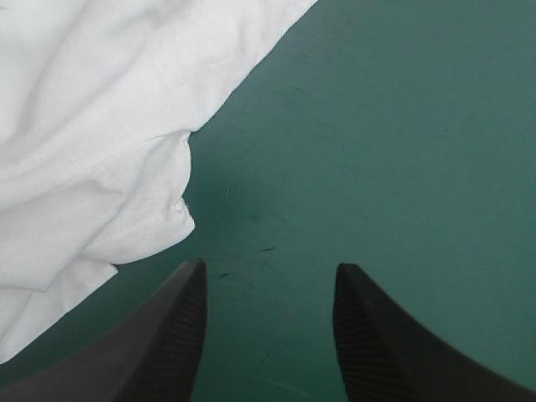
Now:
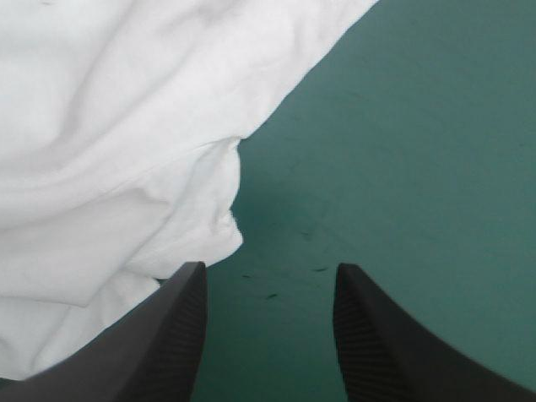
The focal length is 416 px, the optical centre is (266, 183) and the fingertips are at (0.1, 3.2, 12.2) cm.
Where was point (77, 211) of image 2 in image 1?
[33, 203]
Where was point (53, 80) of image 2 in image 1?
[8, 80]
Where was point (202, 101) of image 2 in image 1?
[152, 97]
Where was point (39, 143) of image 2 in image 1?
out of view
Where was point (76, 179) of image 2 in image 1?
[32, 172]
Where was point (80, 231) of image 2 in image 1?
[37, 222]
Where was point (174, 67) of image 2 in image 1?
[125, 66]
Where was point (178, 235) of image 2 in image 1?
[133, 222]
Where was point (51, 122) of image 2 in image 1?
[7, 120]
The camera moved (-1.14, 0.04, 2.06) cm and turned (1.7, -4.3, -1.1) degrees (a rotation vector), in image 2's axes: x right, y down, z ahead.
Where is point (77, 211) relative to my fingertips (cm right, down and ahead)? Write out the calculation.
Match in image 1: (33, 203)
Lens distortion: small
Corrected for the turn = (33, 203) rotated by (-1.7, 4.3, 1.1) degrees = (72, 210)
Disparity in x = 72 - 77 = -5 px, too small to triangulate
Estimated depth: about 21.7 cm
Right of the camera = (x - centre x) * depth / focal length = (77 - 266) * 21.7 / 416 = -9.9 cm
Down from the camera = (y - centre y) * depth / focal length = (211 - 183) * 21.7 / 416 = 1.5 cm
From the fingertips = (right, down, depth) - fingertips = (-9.9, 1.5, 21.7) - (0.1, 3.2, 12.2) = (-10.0, -1.7, 9.5) cm
Is that point where the fingertips would close? no
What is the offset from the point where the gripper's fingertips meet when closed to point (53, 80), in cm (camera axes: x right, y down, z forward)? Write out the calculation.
Match in image 1: (8, 80)
Lens distortion: small, but there's too little parallax to triangulate reliably
Estimated depth: about 20.9 cm
Right of the camera = (x - centre x) * depth / focal length = (53 - 266) * 20.9 / 416 = -10.7 cm
Down from the camera = (y - centre y) * depth / focal length = (80 - 183) * 20.9 / 416 = -5.2 cm
From the fingertips = (right, down, depth) - fingertips = (-10.7, -5.2, 20.9) - (0.1, 3.2, 12.2) = (-10.8, -8.4, 8.7) cm
Is that point where the fingertips would close? no
